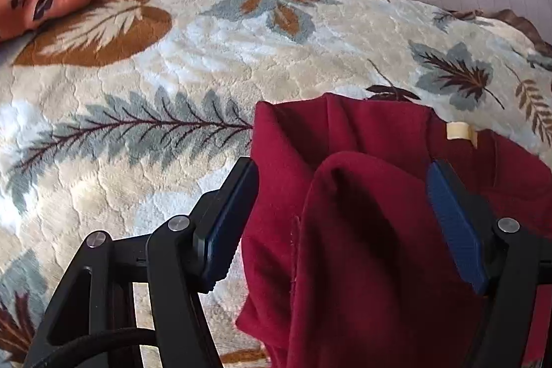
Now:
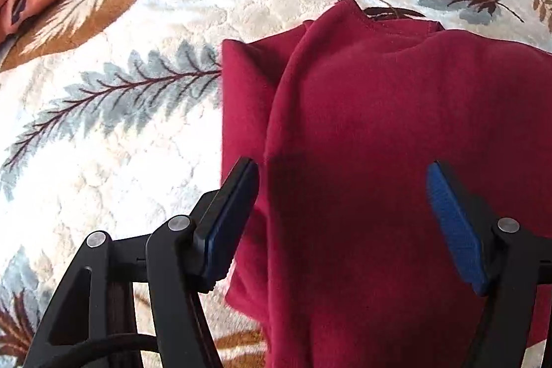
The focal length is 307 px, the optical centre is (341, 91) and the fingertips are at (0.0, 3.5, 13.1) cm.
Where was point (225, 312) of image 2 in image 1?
[231, 333]
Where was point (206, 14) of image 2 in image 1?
[232, 67]
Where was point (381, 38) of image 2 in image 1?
[385, 124]
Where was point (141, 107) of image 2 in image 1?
[167, 146]
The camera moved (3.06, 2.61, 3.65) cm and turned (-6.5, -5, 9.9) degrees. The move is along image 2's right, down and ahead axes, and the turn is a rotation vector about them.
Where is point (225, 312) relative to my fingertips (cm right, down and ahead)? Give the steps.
In image 1: (231, 333)
Lens distortion: too large to triangulate
Estimated depth ≈ 11.9 cm
Right of the camera ≈ -6.0 cm
Down from the camera ≈ 11.4 cm
From the fingertips = (right, down, depth) − fingertips = (-6.0, 11.4, 11.9) − (0.0, 3.5, 13.1) = (-6.0, 7.9, -1.2) cm
Between the fingers? no
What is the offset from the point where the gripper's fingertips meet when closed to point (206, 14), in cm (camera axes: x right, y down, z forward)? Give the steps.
In image 1: (232, 67)
Lens distortion: too large to triangulate
Estimated depth ≈ 22.2 cm
Right of the camera ≈ -10.8 cm
Down from the camera ≈ -6.1 cm
From the fingertips = (right, down, depth) − fingertips = (-10.8, -6.1, 22.2) − (0.0, 3.5, 13.1) = (-10.8, -9.6, 9.1) cm
Between the fingers? no
